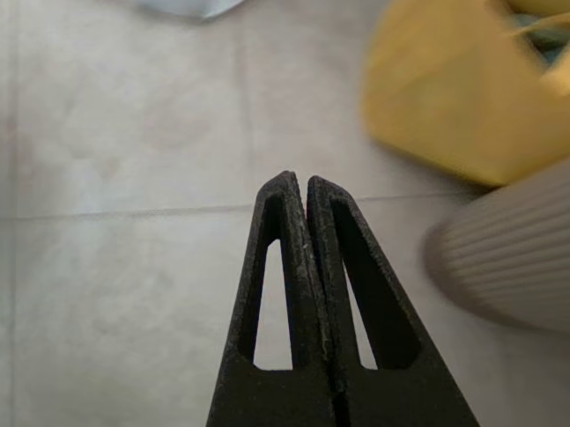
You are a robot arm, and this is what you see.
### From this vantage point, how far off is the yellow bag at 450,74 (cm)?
Estimated at 61.2 centimeters.

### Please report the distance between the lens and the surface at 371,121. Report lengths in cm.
74.1 centimeters or so.

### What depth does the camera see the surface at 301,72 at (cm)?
Roughly 77.1 centimeters from the viewpoint.

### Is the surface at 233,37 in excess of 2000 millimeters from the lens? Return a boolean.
false

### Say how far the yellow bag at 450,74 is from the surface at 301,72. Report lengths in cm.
~22.5 centimeters

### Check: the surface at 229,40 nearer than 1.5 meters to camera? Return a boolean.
true

